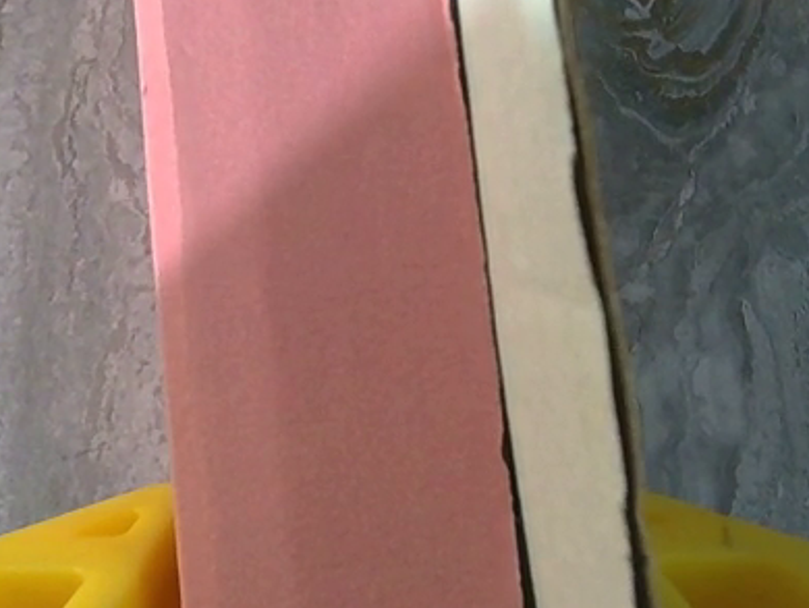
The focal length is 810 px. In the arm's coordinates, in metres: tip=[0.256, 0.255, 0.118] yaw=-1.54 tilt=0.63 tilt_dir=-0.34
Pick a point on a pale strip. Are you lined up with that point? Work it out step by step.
Pale strip: pixel (519, 233)
Going straight down, the gripper lands at: (375, 517)
Error right in the image ≈ 0.002 m
Error up in the image ≈ 0.029 m
Image right, in the arm's axes = (cos(yaw), sin(yaw)) = (cos(-1.54), sin(-1.54)) = (0.031, -1.000)
Image up, in the arm's axes = (-sin(yaw), cos(yaw)) = (1.000, 0.031)
Move = error right × image right + error up × image up = 0.002 × (0.031, -1.000) + 0.029 × (1.000, 0.031) = (0.029, -0.001) m
Target = tip + move = (0.256, 0.255) + (0.029, -0.001) = (0.285, 0.254) m
Length of the move = √(0.029² + (-0.001)²) = 0.029 m
Lined up (within 0.02 m)? 0.029 ≥ 0.02, so no
